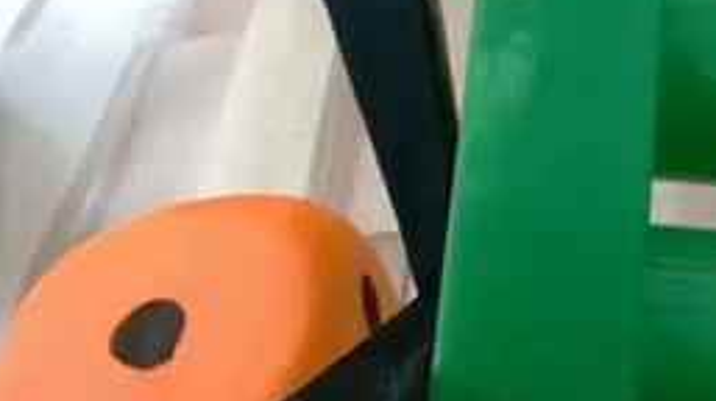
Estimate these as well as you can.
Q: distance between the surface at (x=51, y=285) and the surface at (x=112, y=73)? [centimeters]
21.5

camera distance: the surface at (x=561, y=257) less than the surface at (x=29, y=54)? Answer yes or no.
yes

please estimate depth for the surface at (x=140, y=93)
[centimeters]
41.1

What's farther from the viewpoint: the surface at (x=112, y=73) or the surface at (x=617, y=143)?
surface at (x=112, y=73)

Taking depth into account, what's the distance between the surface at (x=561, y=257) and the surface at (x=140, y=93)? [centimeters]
35.2

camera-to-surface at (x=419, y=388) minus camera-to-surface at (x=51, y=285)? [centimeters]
-14.8

